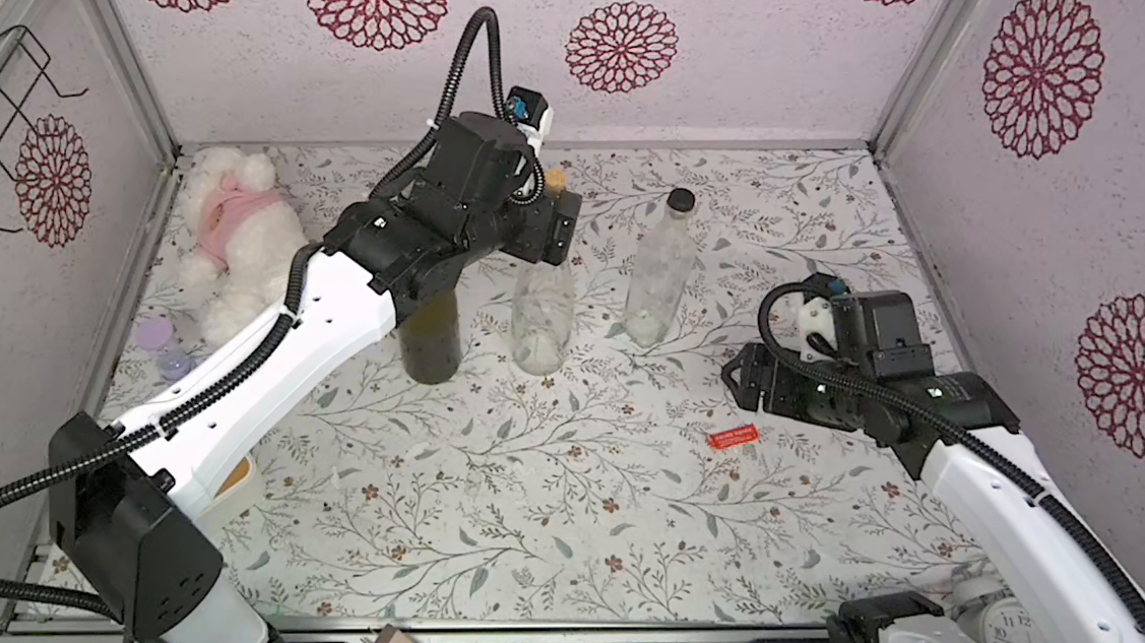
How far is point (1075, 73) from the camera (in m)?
0.883
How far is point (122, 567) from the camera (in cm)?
41.9
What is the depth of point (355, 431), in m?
0.931
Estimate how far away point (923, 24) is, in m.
1.111
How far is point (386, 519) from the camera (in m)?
0.864
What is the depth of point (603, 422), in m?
0.939
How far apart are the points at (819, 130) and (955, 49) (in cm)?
23.4
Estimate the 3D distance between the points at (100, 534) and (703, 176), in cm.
97.5
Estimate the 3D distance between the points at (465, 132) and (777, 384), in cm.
40.9
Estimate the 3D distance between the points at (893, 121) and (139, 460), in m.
1.199
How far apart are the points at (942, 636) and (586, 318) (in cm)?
51.9
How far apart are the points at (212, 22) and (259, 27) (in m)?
0.067
